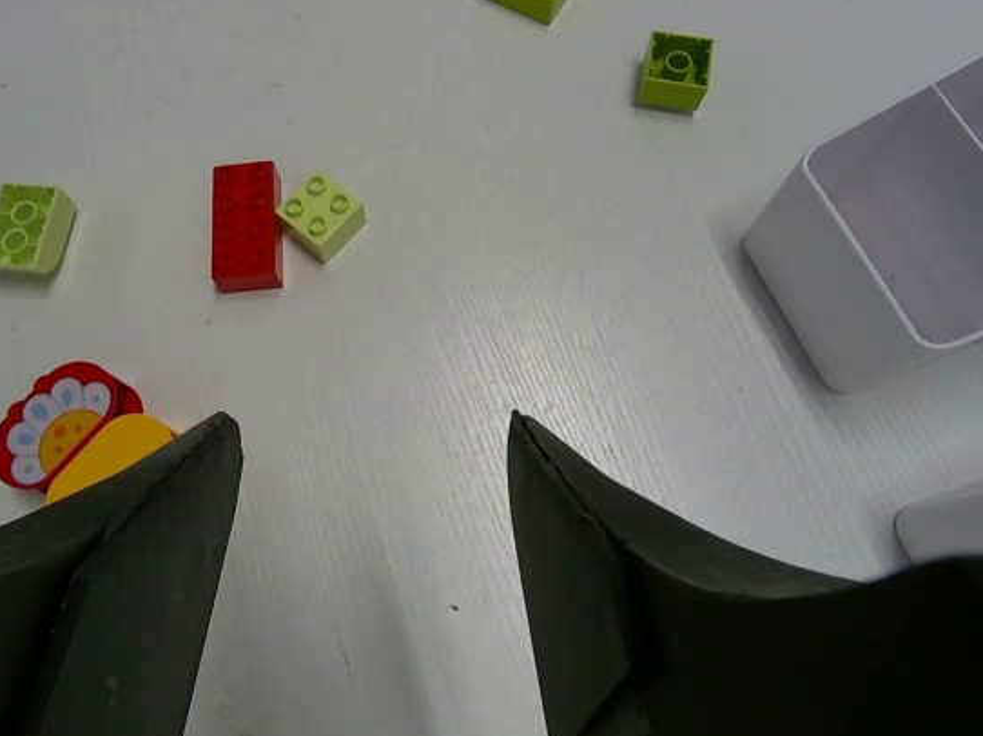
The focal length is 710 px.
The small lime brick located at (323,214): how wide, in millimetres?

34 millimetres

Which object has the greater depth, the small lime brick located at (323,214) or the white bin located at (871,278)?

the small lime brick

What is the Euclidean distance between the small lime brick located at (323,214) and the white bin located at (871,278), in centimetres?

23.7 centimetres

